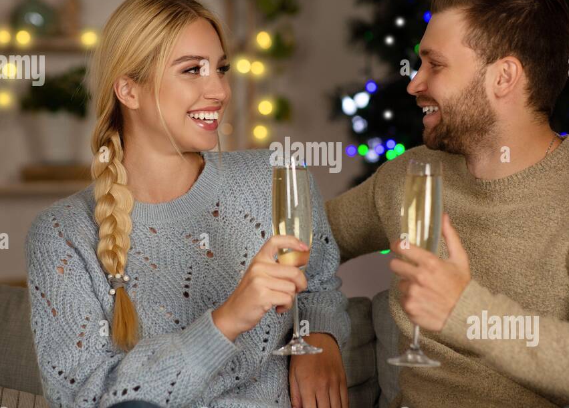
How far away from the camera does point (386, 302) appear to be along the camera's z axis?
2016 millimetres

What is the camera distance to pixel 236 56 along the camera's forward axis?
393 centimetres

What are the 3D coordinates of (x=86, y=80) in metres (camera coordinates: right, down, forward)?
(-0.60, -0.38, 2.86)

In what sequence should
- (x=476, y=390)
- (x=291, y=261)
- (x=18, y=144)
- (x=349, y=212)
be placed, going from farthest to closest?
(x=18, y=144)
(x=349, y=212)
(x=476, y=390)
(x=291, y=261)

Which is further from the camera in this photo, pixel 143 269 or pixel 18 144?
pixel 18 144

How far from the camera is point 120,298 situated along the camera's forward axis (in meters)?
1.62

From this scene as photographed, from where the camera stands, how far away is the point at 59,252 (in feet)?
5.33

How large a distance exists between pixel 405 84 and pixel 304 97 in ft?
3.62

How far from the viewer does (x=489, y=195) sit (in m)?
1.68

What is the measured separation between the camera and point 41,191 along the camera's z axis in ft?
12.7

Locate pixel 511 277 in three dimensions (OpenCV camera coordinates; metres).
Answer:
(0.39, 0.13, 1.62)

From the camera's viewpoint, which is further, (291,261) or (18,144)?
(18,144)

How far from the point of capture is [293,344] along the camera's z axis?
1.44 m

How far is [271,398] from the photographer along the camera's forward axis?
67.0 inches

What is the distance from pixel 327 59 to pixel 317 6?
233 mm

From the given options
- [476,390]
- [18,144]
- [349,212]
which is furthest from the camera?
[18,144]

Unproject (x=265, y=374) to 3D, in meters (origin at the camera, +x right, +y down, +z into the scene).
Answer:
(-0.03, 0.31, 1.73)

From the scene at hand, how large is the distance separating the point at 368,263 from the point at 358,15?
1114mm

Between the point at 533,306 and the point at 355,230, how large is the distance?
0.47 meters

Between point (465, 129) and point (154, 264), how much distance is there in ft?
2.01

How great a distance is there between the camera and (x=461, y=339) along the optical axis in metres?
1.35

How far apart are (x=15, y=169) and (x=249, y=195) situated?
2.39 metres

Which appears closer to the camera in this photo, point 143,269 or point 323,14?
point 143,269
